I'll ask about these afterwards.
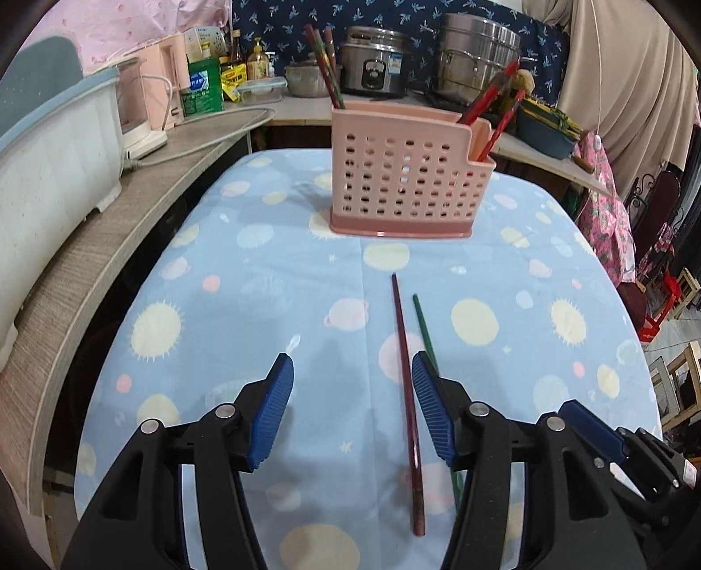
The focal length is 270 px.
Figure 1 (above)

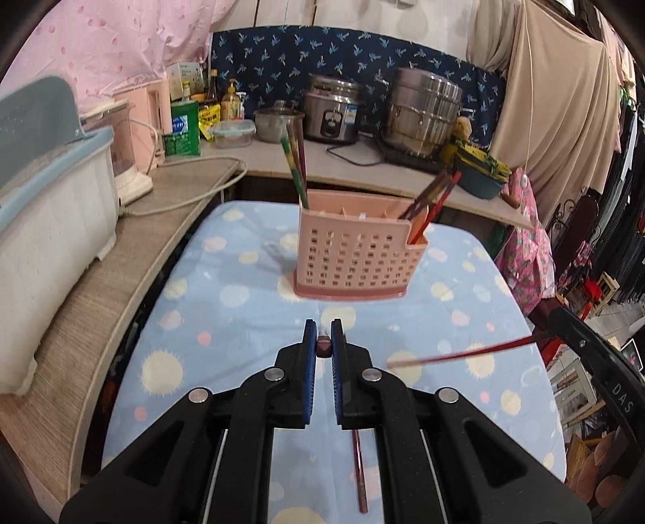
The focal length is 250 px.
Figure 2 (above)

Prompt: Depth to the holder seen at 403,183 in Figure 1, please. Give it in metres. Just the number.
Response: 0.271

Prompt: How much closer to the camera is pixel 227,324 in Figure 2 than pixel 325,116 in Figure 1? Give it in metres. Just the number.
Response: 0.240

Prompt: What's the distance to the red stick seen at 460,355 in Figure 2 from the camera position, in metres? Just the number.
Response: 0.306

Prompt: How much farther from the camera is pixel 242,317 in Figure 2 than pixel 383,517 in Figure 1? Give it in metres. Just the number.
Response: 0.193

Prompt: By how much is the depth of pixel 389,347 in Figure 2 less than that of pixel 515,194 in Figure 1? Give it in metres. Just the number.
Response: 0.116

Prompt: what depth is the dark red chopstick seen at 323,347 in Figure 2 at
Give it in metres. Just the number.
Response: 0.118

